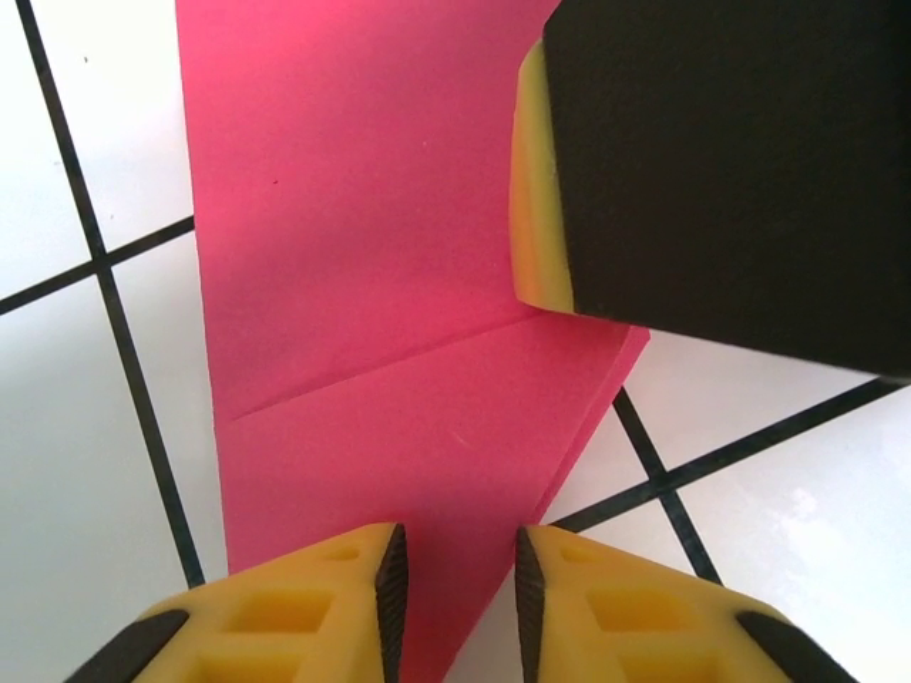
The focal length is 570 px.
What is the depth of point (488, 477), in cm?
11.4
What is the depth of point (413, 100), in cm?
13.4
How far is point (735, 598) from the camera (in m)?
0.066
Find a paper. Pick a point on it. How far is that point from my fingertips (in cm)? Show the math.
Where the fingertips would meet: pixel (461, 549), depth ≈ 9.4 cm
Paper: pixel (387, 383), depth ≈ 12.0 cm
Forward = object depth - fingertip depth = 12.0 - 9.4 = 2.6 cm
Right of the fingertips ≈ -1.5 cm
Down from the fingertips ≈ -2.6 cm
Distance = √(forward² + right² + down²) = √(2.6² + (-1.5)² + (-2.6)²) = 4.0 cm
